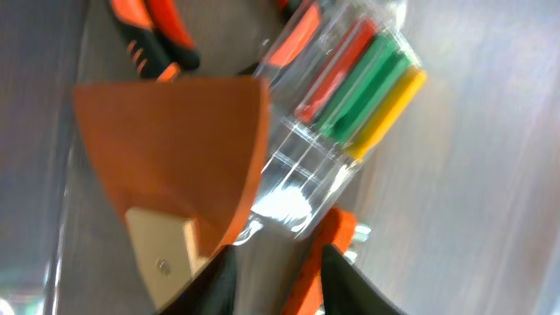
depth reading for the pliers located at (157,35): 12 centimetres
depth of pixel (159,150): 11 centimetres
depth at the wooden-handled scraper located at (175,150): 11 centimetres
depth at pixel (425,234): 19 centimetres
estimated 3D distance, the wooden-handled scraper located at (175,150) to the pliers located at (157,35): 5 centimetres
